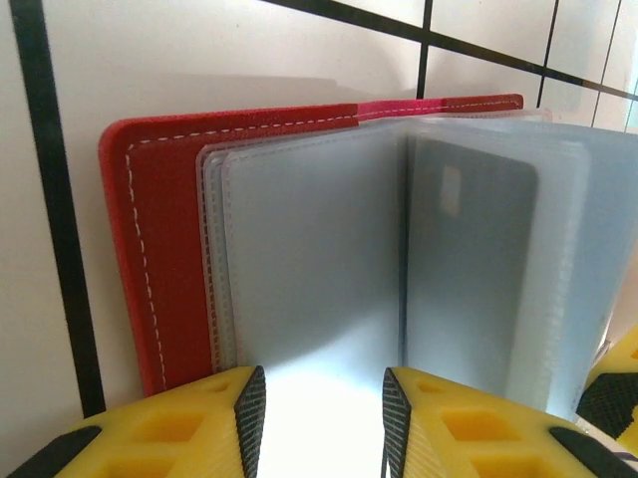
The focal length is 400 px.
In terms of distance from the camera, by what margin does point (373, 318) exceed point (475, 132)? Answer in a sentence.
Compared with point (475, 132), point (373, 318) is farther from the lens by 3.1 centimetres.
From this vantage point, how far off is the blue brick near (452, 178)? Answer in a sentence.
I don't see the blue brick anywhere in the frame.
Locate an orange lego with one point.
I can't tell, because I don't see any orange lego.
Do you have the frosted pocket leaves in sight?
yes
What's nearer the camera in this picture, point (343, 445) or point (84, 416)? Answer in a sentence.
In this photo, of point (343, 445) and point (84, 416), the one closer to the camera is point (84, 416).
